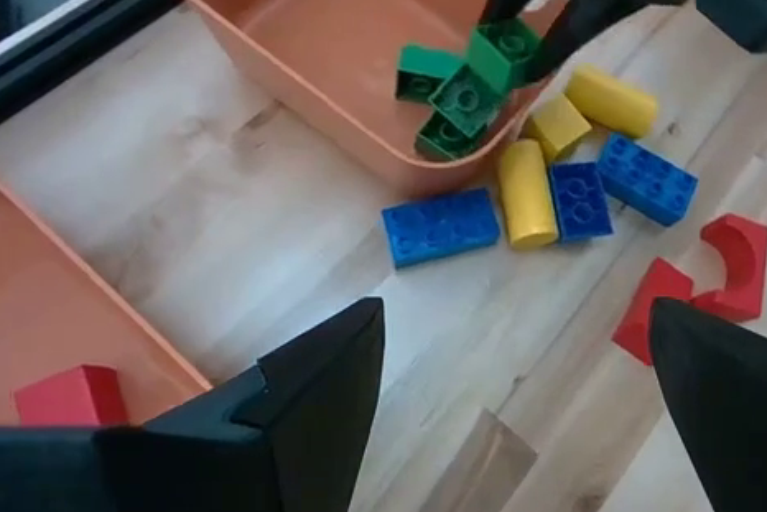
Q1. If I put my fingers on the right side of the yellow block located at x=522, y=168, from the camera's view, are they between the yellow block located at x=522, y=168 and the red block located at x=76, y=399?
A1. No

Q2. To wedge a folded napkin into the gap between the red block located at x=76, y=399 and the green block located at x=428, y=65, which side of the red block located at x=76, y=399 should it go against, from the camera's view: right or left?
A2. Right

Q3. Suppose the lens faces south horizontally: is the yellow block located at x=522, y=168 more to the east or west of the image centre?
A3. West

